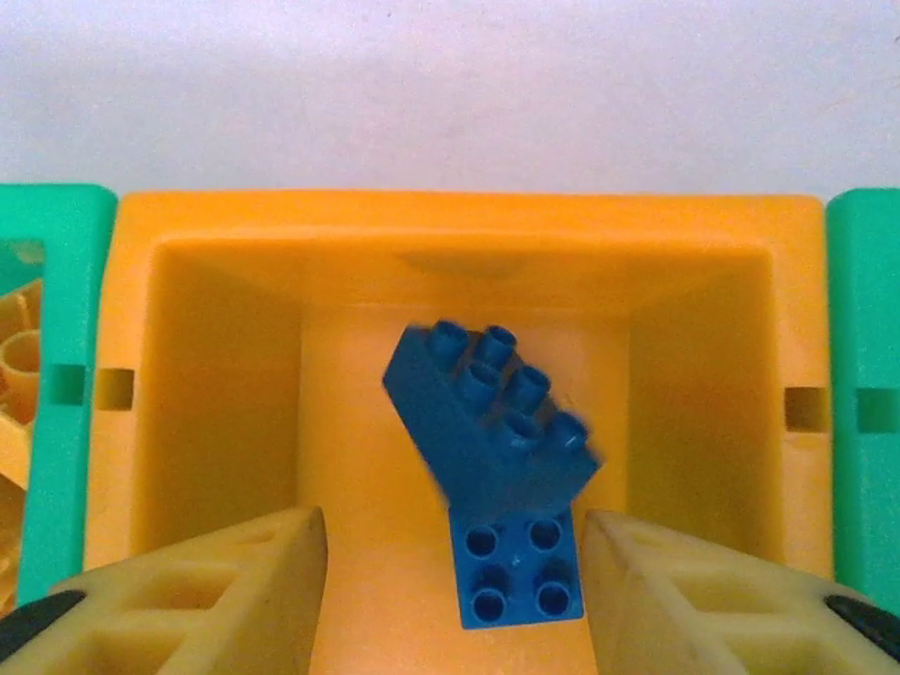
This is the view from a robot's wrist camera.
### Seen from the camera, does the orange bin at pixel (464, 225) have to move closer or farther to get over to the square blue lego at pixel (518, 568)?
farther

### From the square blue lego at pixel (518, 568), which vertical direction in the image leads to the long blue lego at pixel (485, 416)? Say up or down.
up

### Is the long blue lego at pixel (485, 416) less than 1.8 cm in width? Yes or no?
No

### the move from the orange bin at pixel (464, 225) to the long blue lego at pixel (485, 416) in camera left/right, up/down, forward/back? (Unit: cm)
0.5 to the right; 3.5 down; 2.6 forward

